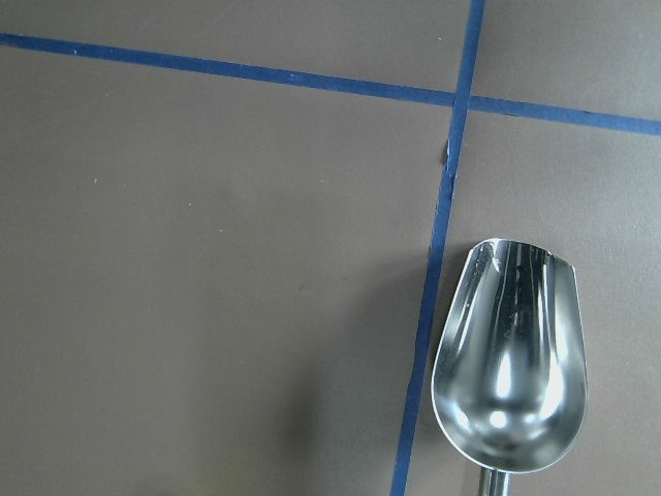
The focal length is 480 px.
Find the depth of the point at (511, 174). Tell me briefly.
The distance from the camera to the point at (511, 174) is 33.6 cm.
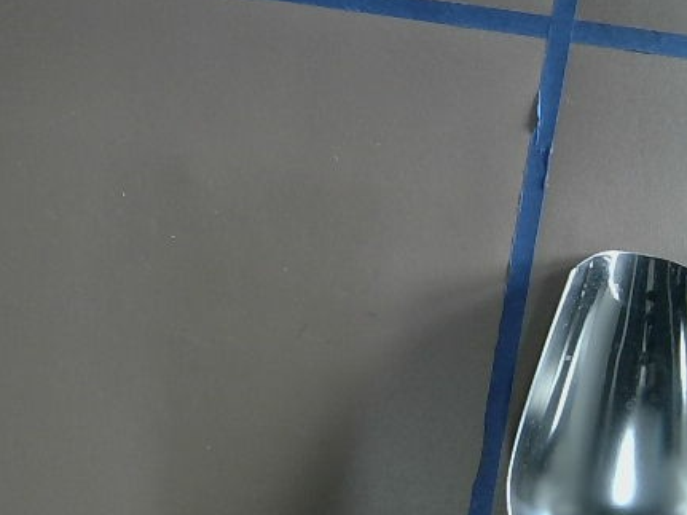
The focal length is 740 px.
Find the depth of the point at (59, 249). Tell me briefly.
The distance from the camera to the point at (59, 249) is 34.7 cm.
